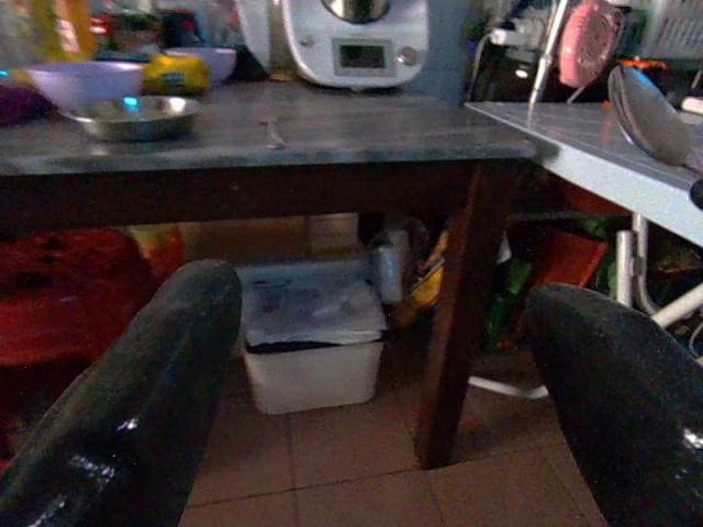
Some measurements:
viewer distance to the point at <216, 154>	49.7 cm
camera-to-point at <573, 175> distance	58.8 cm
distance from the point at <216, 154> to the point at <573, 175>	45.4 cm
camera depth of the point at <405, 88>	95.1 cm
